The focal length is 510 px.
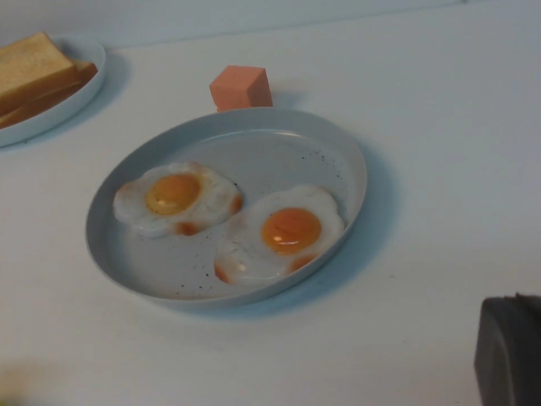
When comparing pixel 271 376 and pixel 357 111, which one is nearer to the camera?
pixel 271 376

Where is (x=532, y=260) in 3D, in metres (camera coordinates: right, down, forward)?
(0.146, 0.032, 0.276)

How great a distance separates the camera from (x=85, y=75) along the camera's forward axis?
49.7 cm

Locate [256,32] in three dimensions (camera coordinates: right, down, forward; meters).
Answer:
(-0.015, -0.181, 0.551)

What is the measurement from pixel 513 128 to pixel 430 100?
0.07 meters

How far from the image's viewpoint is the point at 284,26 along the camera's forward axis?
548 mm

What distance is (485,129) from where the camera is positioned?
0.37m

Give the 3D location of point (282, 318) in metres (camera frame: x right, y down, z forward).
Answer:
(0.007, 0.064, 0.283)

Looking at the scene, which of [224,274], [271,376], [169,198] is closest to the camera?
[271,376]

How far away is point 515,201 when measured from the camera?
310mm

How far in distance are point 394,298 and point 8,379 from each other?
217 millimetres

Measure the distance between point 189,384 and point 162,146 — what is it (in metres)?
0.20

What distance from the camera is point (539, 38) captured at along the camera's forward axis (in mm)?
440

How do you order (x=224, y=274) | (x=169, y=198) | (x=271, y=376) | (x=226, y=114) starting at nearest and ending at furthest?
1. (x=271, y=376)
2. (x=224, y=274)
3. (x=169, y=198)
4. (x=226, y=114)

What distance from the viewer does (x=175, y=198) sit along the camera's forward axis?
1.174 feet

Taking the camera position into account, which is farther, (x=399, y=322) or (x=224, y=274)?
(x=224, y=274)

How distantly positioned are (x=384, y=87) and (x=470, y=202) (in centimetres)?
15.3

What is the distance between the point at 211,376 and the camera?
266 mm

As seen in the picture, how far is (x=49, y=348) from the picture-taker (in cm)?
30.1

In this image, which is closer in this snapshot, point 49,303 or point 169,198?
point 49,303

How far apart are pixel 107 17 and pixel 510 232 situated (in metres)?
0.47

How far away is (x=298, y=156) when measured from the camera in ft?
1.24

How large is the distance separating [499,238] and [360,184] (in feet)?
0.30
